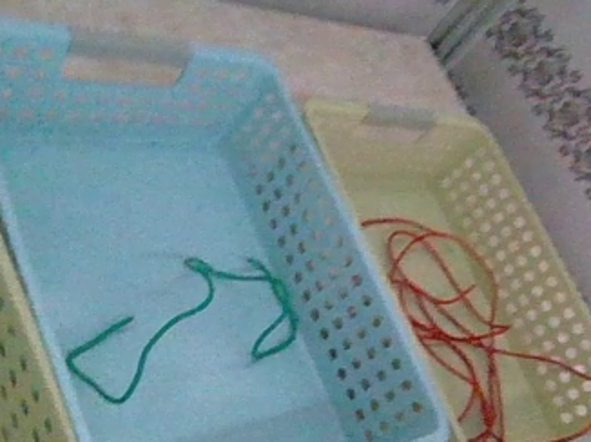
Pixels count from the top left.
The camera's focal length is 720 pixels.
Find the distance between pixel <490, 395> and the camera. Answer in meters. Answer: 0.550 m.
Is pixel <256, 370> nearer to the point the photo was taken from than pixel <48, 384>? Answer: No.
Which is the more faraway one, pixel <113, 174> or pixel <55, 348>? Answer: Pixel <113, 174>.
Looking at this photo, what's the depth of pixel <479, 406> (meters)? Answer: 0.544 m.
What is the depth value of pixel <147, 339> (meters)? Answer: 0.433 m.
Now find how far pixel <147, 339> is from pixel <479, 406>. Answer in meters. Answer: 0.269 m.
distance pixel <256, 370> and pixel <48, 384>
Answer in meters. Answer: 0.176 m.
